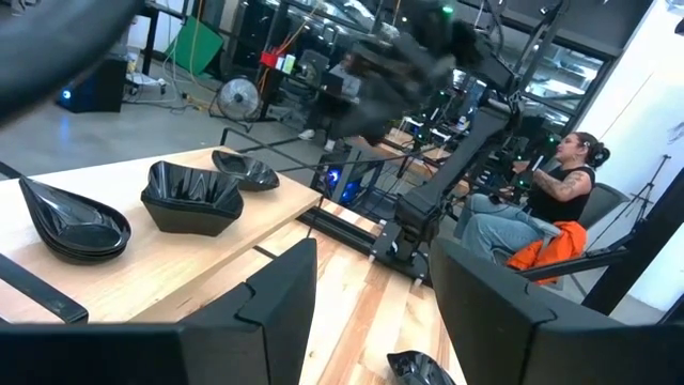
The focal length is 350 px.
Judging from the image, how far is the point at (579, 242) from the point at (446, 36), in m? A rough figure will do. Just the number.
1.84

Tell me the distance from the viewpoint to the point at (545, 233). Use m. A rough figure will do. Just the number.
1.93

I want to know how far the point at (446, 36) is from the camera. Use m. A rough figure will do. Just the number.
0.48

